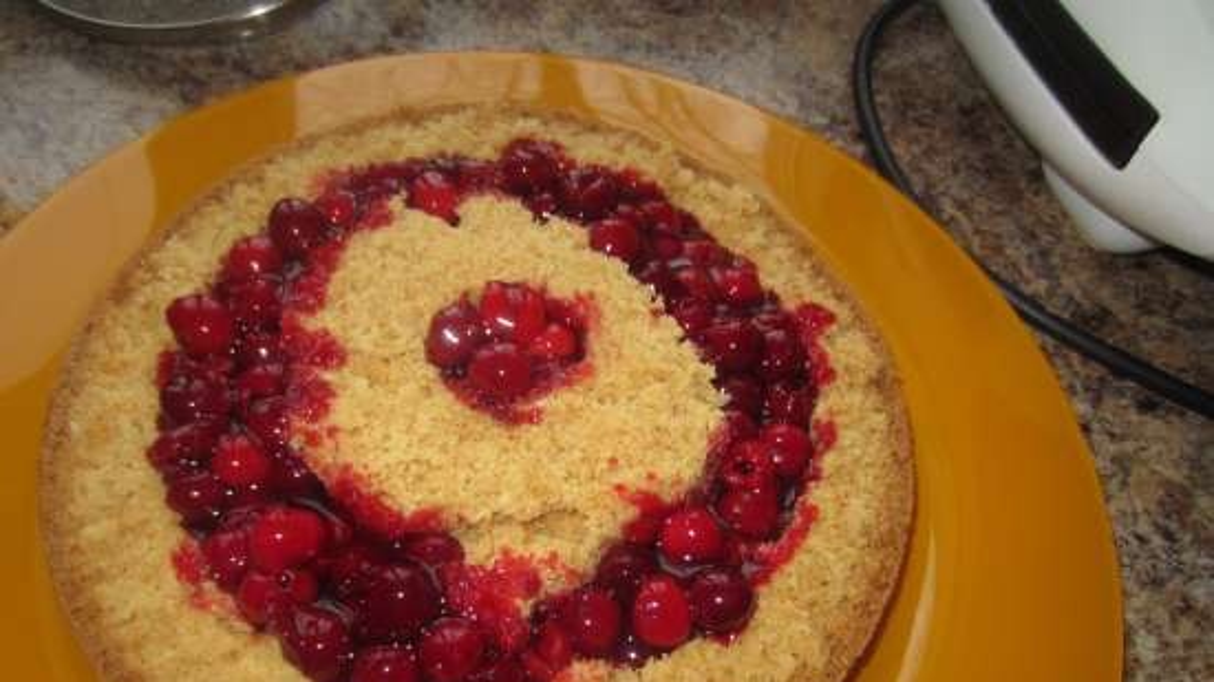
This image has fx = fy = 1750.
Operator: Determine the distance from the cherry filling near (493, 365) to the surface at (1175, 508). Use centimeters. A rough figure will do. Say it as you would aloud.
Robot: Twenty-one centimetres.
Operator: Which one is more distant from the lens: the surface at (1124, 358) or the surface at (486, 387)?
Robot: The surface at (1124, 358).
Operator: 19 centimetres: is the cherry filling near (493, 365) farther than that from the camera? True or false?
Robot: True.
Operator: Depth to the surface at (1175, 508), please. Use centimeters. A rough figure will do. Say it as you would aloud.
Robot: Fifty-two centimetres.
